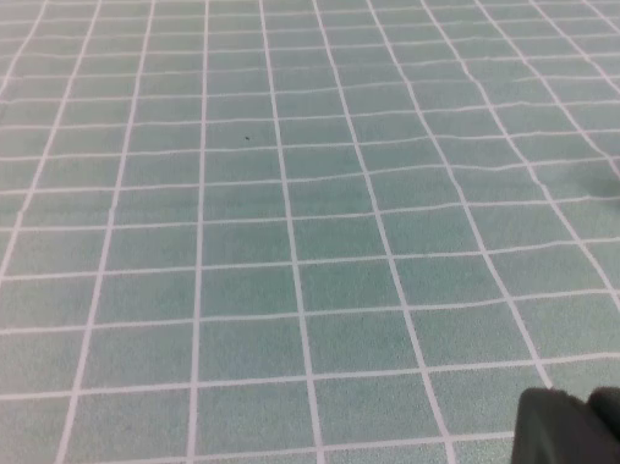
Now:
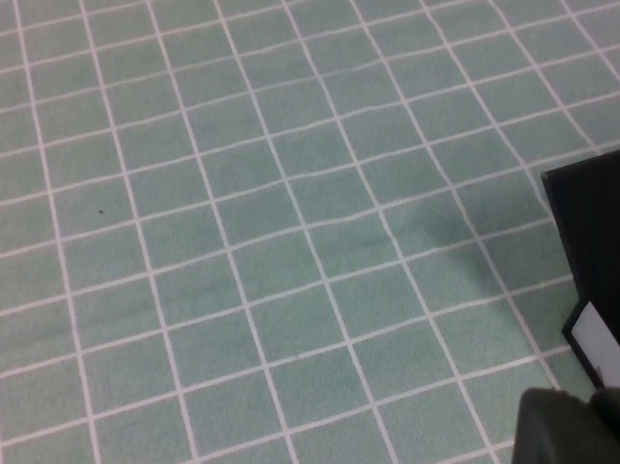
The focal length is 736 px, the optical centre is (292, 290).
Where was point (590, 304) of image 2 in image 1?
out of view
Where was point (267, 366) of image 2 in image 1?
[391, 257]
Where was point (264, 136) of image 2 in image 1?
[415, 110]
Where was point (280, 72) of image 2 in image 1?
[438, 76]
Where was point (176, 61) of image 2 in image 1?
[340, 62]
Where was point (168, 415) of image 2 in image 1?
[278, 278]
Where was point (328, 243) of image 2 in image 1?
[471, 180]
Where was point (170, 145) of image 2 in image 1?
[323, 107]
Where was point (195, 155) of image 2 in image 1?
[344, 115]
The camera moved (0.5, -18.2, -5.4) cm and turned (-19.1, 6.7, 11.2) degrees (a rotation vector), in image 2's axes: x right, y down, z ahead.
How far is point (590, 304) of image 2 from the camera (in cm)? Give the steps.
In image 1: out of view, so can't triangulate
Depth ≈ 35.5 cm
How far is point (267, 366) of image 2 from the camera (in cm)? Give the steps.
In image 1: (391, 257)
Lens distortion: small
With the camera's turn undone = (391, 257) rotated by (19.1, -6.7, -11.2) degrees = (274, -12)
Disparity in y = -12 − 366 = -378 px
Pixels from centre = -12 − 290 = -302 px
Depth = (focal length × move down − pixels from centre × move ahead) ÷ disparity = (736 × (-18.2) − (-302) × (-5.4)) ÷ (-378) = (-13395.2 − 1630.8) ÷ (-378) = -15026 ÷ (-378) = 39.8 cm
